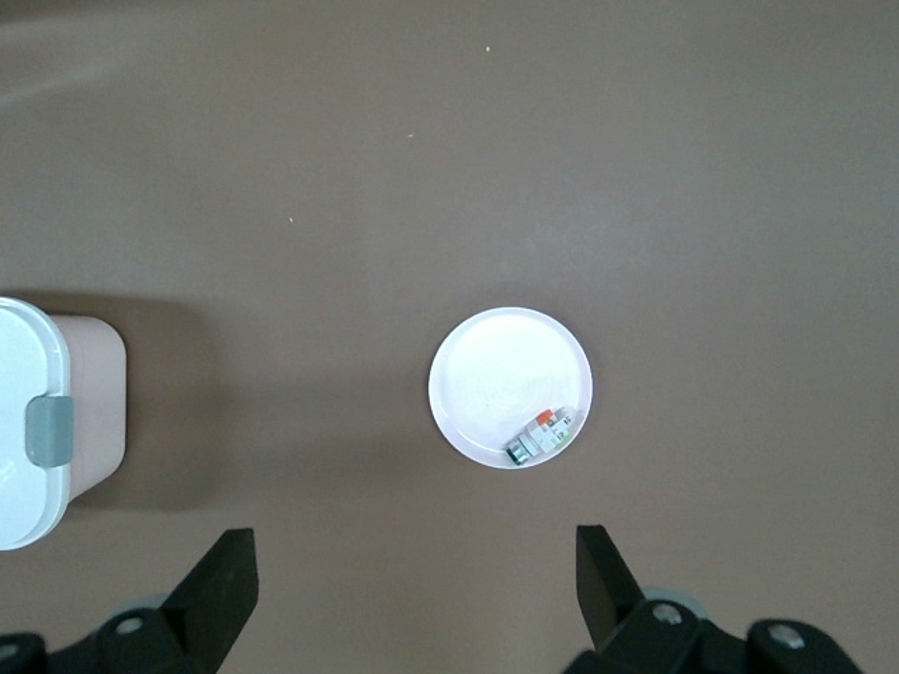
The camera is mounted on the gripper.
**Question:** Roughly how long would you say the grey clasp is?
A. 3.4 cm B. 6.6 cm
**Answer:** B.

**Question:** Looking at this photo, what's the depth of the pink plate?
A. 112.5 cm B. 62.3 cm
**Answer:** B.

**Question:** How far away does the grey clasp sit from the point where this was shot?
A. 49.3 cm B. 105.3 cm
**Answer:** A.

